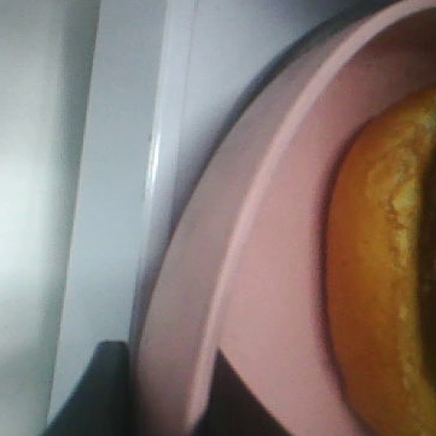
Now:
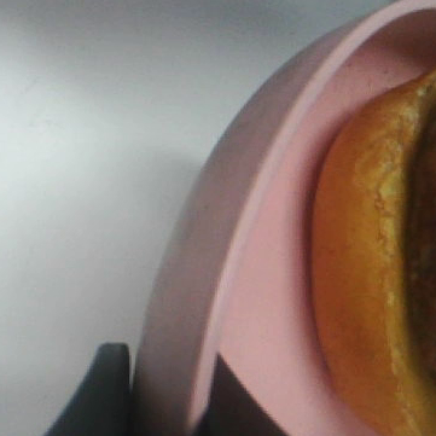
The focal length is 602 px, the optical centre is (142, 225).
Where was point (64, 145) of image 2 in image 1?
out of view
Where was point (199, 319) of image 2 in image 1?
moved
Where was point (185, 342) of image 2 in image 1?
moved
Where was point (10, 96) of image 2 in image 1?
out of view
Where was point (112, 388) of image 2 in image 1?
on the gripper
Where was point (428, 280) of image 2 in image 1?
moved
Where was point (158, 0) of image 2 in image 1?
out of view
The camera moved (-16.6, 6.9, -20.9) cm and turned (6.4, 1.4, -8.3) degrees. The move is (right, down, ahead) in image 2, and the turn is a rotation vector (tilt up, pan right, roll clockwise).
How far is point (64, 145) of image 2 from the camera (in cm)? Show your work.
Match in image 1: out of view, so can't triangulate
Depth ~ 23.3 cm
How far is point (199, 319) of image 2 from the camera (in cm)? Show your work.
Match in image 1: it moved, so can't triangulate
Depth ~ 8.8 cm
